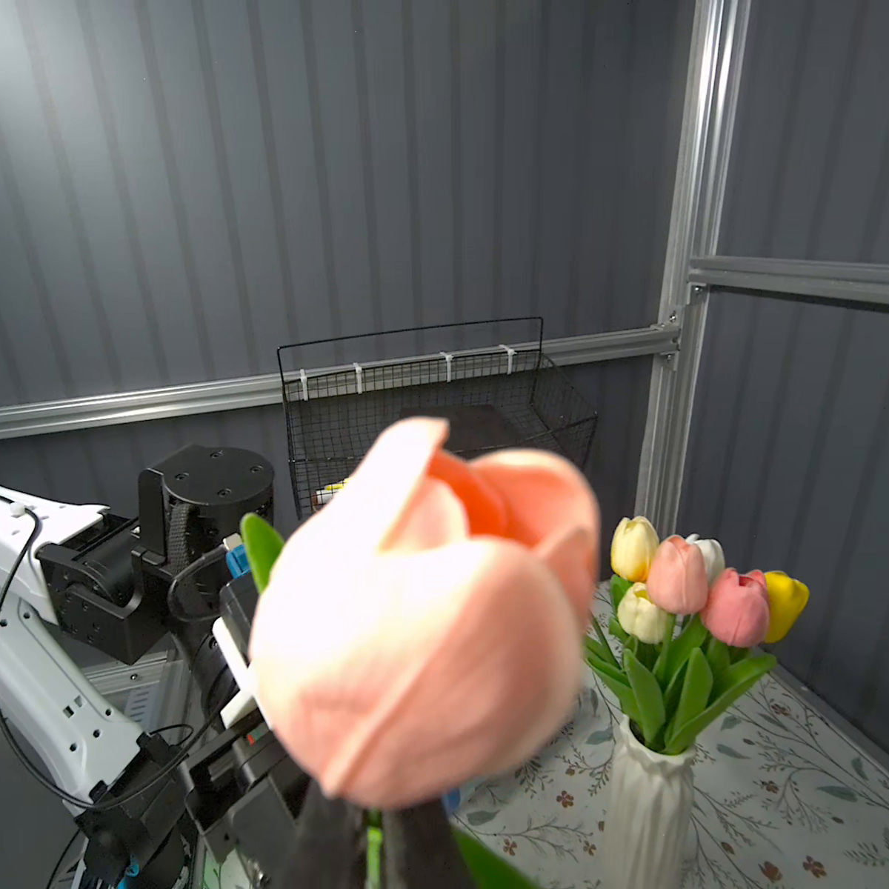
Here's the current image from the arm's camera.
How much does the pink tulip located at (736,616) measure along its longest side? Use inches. close to 1.8in
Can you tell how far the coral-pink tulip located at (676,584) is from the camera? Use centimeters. 31.2cm or so.
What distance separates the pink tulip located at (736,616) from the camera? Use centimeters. About 30.6cm.
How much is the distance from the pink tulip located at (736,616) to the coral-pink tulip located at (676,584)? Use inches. It's about 1.5in.
